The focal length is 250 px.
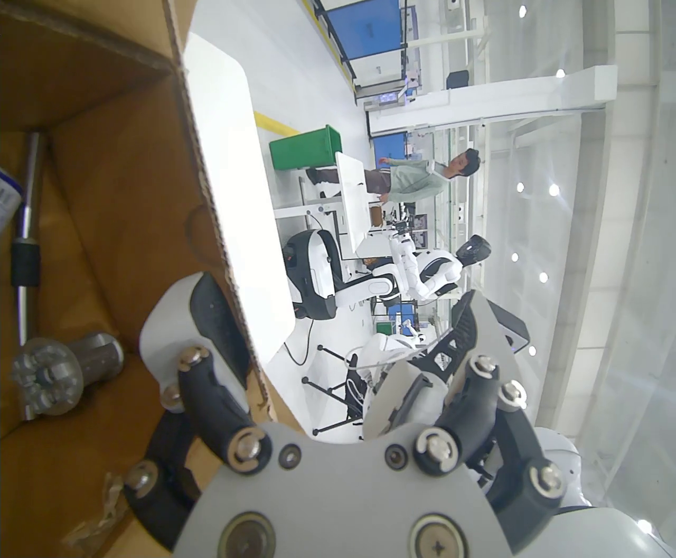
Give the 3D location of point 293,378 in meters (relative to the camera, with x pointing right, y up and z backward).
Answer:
(-0.408, -0.787, -1.983)

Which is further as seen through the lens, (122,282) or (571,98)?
(571,98)

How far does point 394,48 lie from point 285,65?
2838 millimetres

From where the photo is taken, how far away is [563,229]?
5.810 m

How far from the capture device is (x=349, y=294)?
2036mm

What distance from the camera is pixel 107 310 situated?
0.241 meters

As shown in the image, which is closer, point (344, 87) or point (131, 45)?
point (131, 45)

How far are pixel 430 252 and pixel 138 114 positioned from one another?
6.373ft

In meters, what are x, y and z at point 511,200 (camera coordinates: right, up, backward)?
(4.427, 2.101, -6.600)

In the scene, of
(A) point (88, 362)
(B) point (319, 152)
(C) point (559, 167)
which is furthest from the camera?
(C) point (559, 167)

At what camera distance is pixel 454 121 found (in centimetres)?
592.4

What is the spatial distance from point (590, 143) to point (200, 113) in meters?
8.183

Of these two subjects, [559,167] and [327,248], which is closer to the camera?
[327,248]

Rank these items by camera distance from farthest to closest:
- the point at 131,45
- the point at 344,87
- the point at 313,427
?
the point at 344,87
the point at 313,427
the point at 131,45

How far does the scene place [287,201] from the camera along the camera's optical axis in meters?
2.062

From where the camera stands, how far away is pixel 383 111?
6221mm

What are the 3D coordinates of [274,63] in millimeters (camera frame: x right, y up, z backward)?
(-573, 1727, -1944)

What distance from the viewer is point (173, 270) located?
21.0 centimetres

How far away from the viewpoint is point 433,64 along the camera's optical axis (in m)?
6.166

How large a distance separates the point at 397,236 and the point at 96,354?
60.15 inches

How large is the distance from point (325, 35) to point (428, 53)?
171.43 inches

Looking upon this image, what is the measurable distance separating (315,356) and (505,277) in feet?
21.554

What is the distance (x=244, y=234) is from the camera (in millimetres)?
488
